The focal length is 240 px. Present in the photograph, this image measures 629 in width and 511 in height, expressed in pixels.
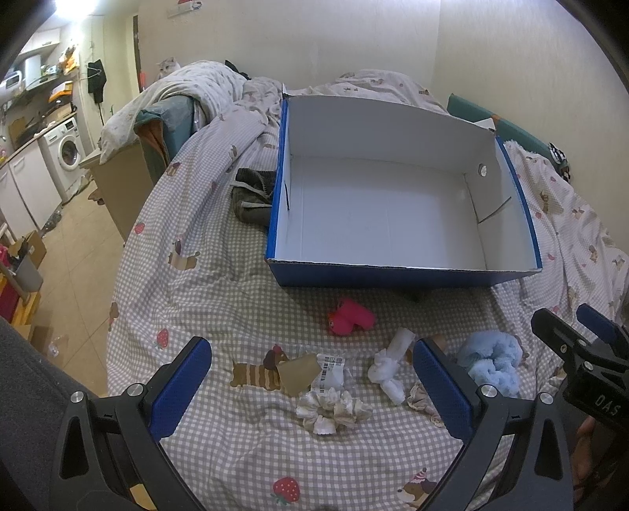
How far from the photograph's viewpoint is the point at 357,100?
0.841 ft

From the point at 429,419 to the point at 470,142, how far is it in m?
0.395

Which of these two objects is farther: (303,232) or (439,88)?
(439,88)

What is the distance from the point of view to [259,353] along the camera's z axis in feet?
0.761

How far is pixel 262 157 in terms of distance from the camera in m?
0.546

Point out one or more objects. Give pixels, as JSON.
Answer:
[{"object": "blue box", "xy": [393, 277]}]

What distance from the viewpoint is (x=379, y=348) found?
0.253 meters

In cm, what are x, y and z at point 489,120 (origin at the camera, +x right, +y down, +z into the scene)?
(30.0, -25.0, 26.9)

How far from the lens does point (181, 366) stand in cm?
7.9

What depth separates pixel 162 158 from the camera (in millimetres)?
397

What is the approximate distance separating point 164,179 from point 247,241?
0.233 meters

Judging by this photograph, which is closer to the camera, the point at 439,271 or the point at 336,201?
the point at 439,271

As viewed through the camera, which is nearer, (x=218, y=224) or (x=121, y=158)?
(x=218, y=224)

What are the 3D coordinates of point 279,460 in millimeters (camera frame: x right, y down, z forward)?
(-27, 161, 154)

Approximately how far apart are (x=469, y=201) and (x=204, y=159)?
505 millimetres

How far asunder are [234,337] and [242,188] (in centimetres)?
26.8

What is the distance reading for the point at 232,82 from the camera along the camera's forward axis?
81.3 centimetres

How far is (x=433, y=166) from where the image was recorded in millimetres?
363
